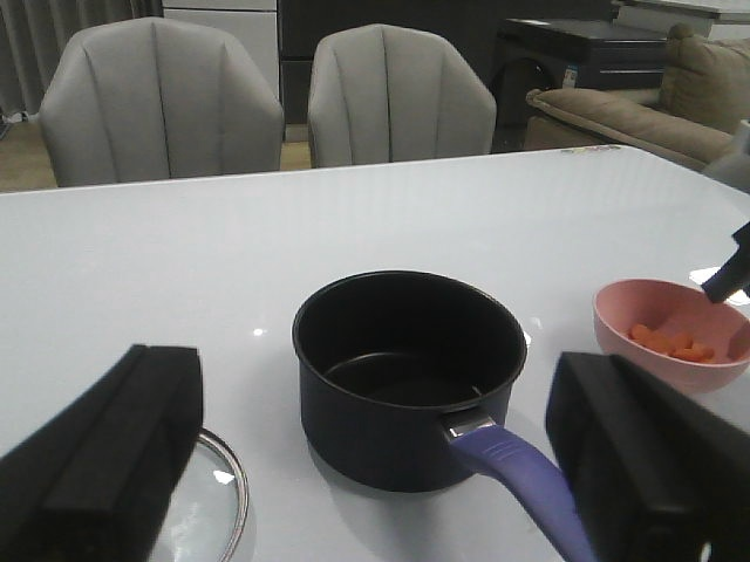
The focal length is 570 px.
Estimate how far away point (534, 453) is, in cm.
31.6
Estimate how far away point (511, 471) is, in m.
0.30
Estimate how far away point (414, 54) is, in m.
1.42
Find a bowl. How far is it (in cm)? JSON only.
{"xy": [668, 307], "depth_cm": 55.1}
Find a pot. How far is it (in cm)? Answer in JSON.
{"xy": [413, 356], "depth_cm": 51.4}
